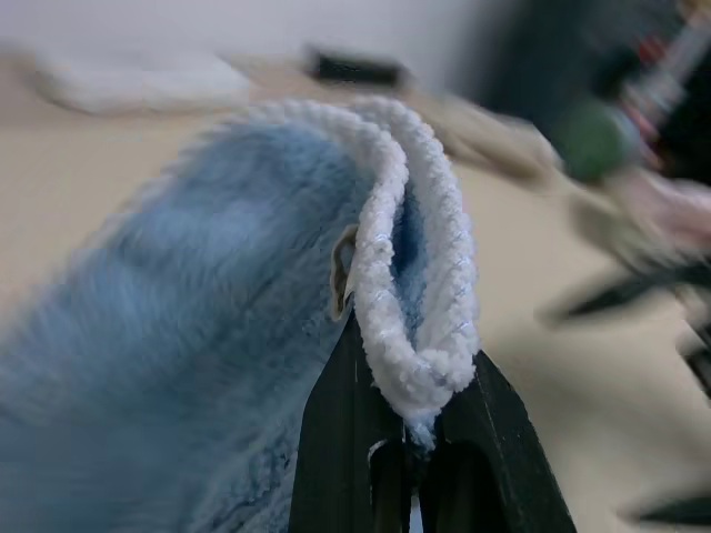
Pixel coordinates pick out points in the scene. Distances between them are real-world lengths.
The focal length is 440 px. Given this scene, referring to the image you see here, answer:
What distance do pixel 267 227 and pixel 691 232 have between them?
1.543 ft

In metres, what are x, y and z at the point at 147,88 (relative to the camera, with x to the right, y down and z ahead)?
(-0.199, -0.172, 0.411)

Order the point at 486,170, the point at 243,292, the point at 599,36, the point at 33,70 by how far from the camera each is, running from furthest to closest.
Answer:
1. the point at 599,36
2. the point at 486,170
3. the point at 33,70
4. the point at 243,292

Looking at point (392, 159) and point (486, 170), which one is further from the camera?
point (486, 170)

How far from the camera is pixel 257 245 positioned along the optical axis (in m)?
0.118

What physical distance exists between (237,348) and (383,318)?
2.71 inches

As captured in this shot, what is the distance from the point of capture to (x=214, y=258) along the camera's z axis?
0.119m

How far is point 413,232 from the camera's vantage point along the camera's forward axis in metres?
0.085

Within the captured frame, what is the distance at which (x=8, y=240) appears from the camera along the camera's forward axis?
235 mm

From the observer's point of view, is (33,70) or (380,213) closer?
(380,213)

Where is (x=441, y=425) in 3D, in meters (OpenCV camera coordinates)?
(0.012, 0.022, 0.062)

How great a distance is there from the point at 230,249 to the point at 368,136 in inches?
1.91

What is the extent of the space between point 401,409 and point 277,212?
0.228 feet

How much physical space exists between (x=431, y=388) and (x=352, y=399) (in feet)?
0.037

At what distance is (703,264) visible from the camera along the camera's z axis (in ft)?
0.658

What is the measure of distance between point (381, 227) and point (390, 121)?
0.121 ft

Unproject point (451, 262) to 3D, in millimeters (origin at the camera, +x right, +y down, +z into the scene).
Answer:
(16, -1, 73)

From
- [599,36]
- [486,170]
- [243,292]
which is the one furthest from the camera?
[599,36]

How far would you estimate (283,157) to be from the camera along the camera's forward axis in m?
0.113

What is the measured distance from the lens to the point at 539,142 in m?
0.590

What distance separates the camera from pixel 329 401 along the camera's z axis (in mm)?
63

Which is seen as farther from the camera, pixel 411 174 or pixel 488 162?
pixel 488 162

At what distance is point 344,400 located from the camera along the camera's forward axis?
6.3 cm
